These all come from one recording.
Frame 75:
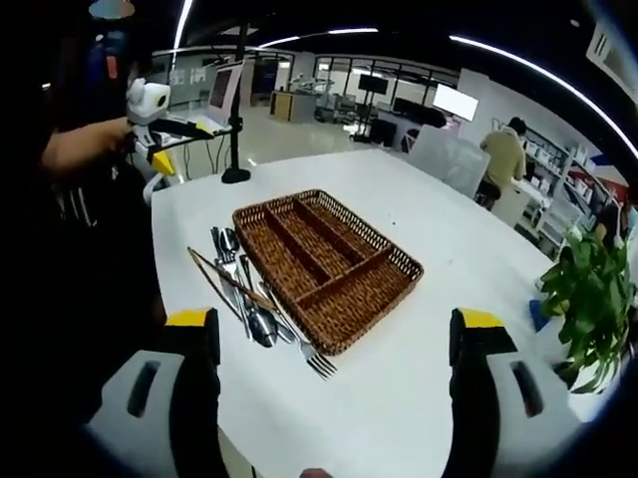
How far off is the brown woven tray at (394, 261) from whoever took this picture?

45.4 cm.

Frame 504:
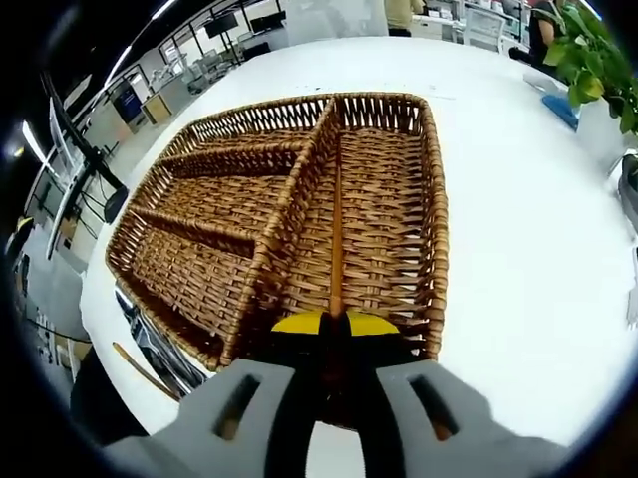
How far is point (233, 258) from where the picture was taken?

16.7 cm.

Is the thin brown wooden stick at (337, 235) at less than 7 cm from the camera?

Nope.

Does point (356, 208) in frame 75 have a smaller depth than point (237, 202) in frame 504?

Nope.

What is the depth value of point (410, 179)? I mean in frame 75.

95.7 cm.

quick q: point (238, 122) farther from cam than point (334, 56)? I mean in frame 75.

Nope.

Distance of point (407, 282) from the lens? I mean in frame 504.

13.2 cm.

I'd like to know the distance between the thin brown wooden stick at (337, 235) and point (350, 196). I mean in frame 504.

4.0 cm.

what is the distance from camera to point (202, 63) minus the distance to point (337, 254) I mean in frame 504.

303.4 cm.

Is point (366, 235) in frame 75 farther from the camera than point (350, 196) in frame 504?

Yep.

